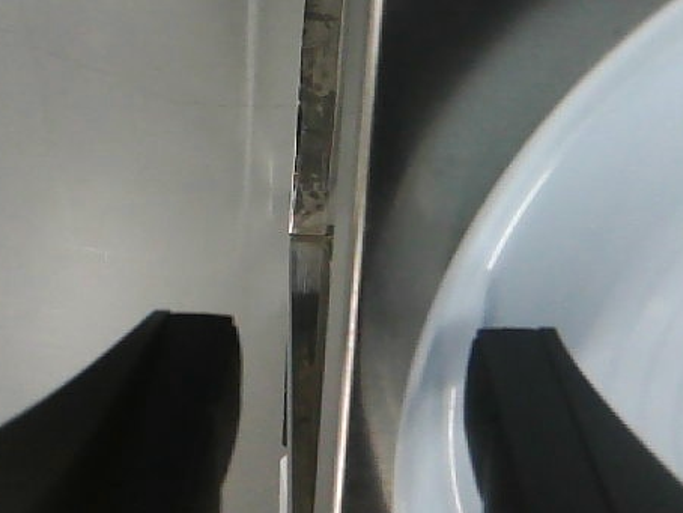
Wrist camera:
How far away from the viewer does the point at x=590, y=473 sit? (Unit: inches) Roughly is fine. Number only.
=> 3
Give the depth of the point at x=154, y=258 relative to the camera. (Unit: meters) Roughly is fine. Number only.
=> 0.97
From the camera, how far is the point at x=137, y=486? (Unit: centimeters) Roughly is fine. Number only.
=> 9
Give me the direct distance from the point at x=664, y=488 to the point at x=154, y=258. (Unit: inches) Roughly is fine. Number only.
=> 37
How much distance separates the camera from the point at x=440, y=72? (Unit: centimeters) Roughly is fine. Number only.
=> 11
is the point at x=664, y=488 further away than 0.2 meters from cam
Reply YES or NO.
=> NO.
